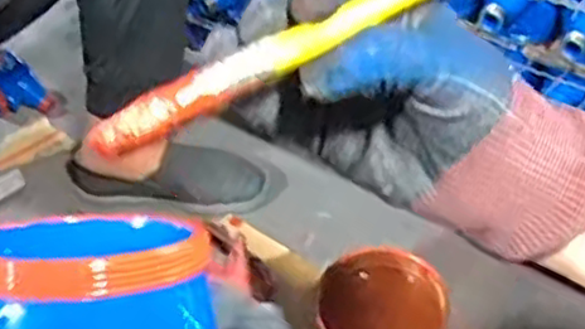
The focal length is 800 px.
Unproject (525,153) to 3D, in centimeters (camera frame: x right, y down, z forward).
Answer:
(9.3, -0.5, 31.9)

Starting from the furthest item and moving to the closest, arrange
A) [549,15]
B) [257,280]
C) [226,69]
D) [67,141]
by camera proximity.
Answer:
[67,141]
[549,15]
[257,280]
[226,69]

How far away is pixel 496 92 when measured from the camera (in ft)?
1.010

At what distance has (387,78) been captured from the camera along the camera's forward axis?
11.65 inches

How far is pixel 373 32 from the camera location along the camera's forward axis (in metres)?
0.296

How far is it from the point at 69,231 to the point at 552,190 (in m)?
0.188

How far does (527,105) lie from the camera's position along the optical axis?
31.6cm

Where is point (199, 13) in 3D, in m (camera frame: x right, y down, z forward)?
(-0.120, -0.196, 1.034)

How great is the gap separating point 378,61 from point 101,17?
28.01 inches

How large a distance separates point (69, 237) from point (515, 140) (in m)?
0.174

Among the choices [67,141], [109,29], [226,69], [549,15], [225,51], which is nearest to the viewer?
[226,69]

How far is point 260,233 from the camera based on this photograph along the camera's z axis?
2.353 feet

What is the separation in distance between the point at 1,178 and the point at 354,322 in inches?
27.52

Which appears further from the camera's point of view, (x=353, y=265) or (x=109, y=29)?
(x=109, y=29)

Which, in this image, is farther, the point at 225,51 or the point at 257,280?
the point at 257,280

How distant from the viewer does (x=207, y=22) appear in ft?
3.417

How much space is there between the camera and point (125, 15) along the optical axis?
92.8 centimetres

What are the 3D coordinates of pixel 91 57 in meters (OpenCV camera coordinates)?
(-0.246, -0.131, 0.981)

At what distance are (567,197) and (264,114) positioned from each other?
12.7 cm

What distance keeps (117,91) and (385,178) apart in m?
0.716

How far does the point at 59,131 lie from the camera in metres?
1.242

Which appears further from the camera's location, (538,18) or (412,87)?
(538,18)

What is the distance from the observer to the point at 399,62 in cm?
29.3
